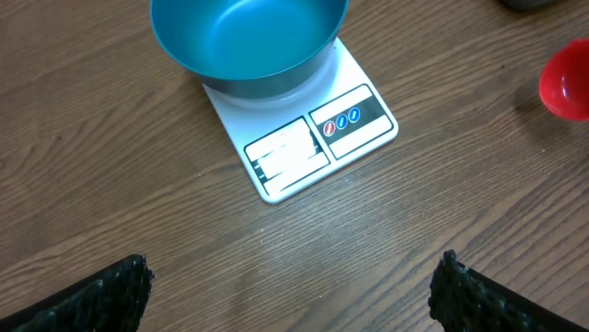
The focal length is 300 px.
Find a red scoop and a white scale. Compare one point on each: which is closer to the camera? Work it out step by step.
Red scoop: at (565, 74), depth ≈ 25.5 cm
White scale: at (301, 132), depth ≈ 29.4 cm
Compare the depths: 25.5 < 29.4
Answer: red scoop
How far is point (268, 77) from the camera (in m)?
0.225
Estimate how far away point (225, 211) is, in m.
0.296
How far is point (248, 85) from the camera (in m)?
0.232
